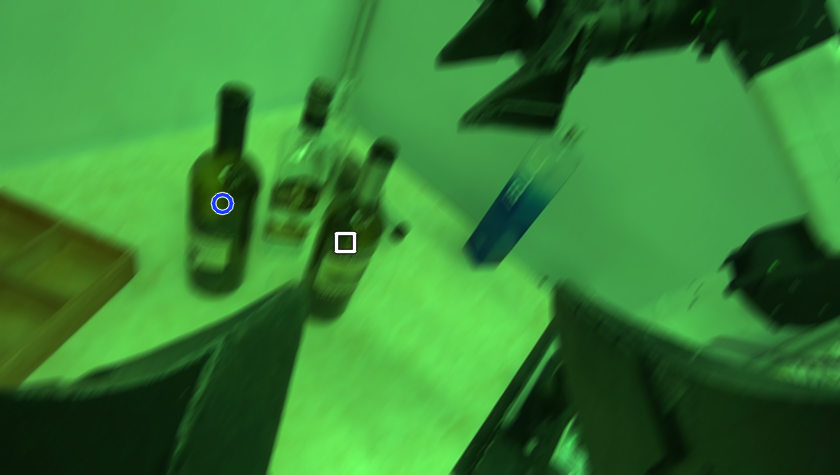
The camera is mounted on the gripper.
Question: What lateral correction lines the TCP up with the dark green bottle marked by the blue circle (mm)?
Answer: Roughly 221 mm left.

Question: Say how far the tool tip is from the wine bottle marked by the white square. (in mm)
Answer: 360 mm away.

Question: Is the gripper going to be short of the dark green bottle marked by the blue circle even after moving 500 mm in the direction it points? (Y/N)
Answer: N

